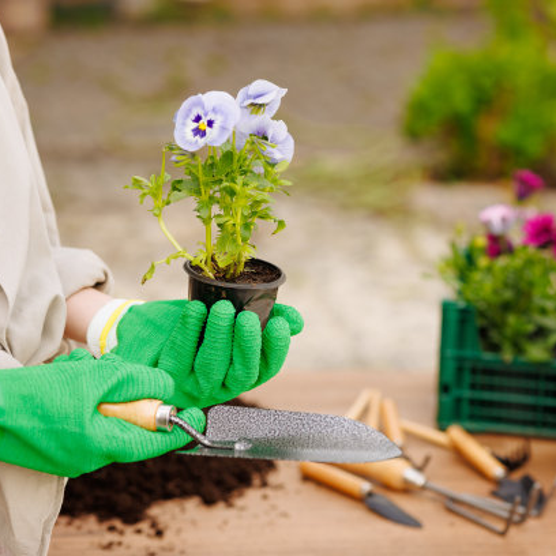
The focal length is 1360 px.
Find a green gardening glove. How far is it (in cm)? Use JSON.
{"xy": [72, 416], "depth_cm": 114.9}
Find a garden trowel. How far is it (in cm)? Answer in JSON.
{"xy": [265, 432], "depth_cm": 124.0}
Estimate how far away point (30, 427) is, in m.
1.147
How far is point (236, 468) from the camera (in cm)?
159.8
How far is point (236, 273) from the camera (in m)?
1.277
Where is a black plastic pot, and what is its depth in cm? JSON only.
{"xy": [236, 290], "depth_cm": 121.9}
